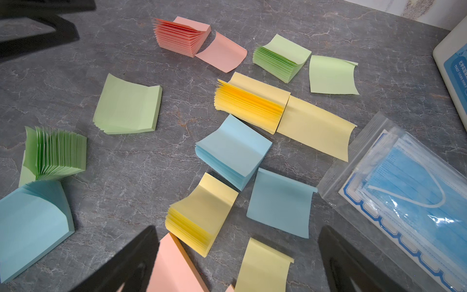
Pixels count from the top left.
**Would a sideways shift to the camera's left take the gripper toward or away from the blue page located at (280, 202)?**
away from

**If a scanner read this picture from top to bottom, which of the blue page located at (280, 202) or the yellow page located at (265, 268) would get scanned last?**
the yellow page

